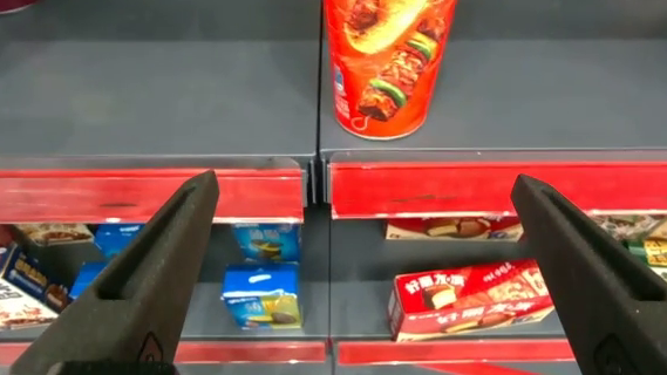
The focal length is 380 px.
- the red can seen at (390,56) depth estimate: 0.216 meters.
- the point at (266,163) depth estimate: 0.254 meters.
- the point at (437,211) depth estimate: 0.257 meters.
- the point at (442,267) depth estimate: 0.607 meters.
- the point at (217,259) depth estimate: 0.620 meters.
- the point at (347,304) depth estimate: 0.578 meters.
